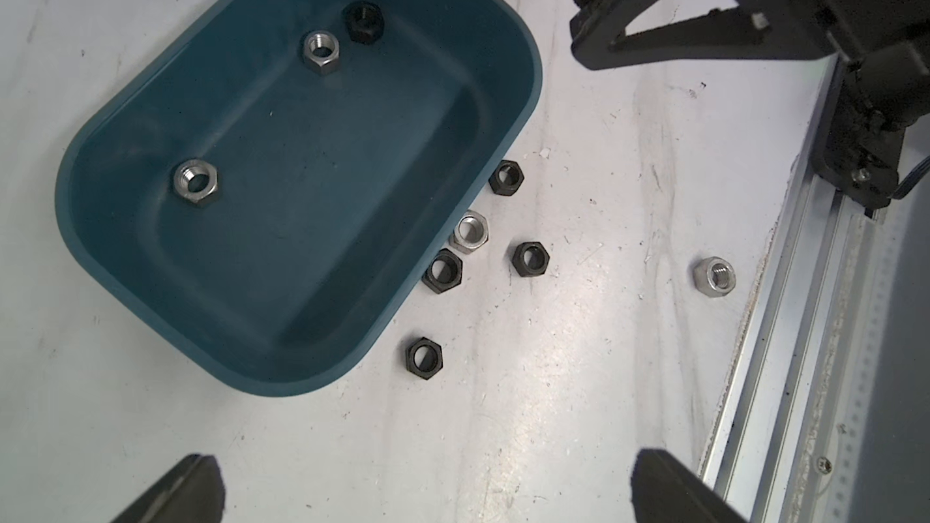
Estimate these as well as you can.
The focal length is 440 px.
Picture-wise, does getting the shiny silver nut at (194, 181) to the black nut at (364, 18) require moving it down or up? up
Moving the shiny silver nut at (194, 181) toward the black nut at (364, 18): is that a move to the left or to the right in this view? right
